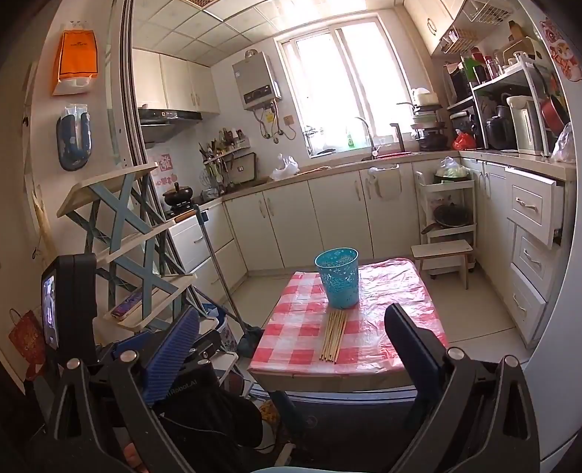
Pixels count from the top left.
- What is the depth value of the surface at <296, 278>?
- Approximately 93.6 cm.
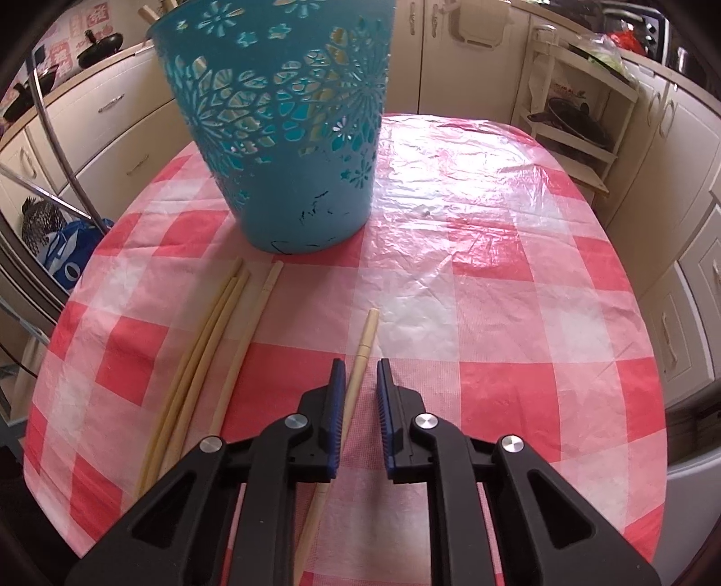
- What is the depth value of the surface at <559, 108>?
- Approximately 59.0 cm.
